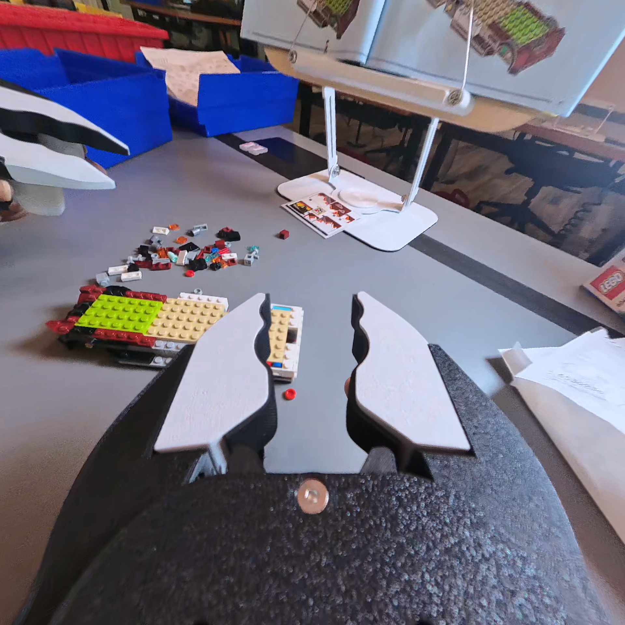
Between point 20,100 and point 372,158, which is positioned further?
point 372,158

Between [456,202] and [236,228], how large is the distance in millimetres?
1762

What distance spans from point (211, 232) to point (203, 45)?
11.705 feet

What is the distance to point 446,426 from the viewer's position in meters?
0.07

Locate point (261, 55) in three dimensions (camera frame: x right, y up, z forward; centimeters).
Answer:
(-56.5, 283.5, 288.9)

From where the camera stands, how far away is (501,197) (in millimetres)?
2524

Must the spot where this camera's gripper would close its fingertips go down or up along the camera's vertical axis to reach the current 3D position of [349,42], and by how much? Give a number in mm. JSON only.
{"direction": "up", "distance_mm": 266}

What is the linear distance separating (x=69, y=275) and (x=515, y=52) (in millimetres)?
439

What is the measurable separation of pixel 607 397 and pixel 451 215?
1.113ft

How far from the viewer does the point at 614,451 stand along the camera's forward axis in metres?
0.16

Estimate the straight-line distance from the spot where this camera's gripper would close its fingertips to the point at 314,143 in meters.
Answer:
0.59

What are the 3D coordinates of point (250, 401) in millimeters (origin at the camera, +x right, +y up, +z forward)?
(-17, -24, 72)

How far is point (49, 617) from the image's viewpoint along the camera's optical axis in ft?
0.13

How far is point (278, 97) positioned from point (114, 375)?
27.24 inches

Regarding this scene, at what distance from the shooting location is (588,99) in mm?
1072

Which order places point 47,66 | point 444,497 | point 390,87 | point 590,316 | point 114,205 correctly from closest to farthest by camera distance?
point 444,497
point 390,87
point 590,316
point 114,205
point 47,66

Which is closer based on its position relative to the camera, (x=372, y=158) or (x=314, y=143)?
(x=314, y=143)

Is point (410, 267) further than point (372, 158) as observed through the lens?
No

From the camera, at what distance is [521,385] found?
192mm

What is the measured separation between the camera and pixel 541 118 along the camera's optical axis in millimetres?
1173

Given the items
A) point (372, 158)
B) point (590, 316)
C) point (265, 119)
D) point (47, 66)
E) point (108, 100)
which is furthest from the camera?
point (372, 158)

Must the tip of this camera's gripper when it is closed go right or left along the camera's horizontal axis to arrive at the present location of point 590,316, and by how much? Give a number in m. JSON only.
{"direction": "right", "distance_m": 0.321}

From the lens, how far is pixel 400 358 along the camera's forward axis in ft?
0.28

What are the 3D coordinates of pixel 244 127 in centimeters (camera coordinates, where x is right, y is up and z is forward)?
(-15.4, 41.7, 59.2)

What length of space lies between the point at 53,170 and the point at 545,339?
0.45 meters

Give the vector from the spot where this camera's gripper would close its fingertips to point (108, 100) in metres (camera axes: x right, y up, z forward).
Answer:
(-0.284, 0.287, 0.222)

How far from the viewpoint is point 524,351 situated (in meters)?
0.24
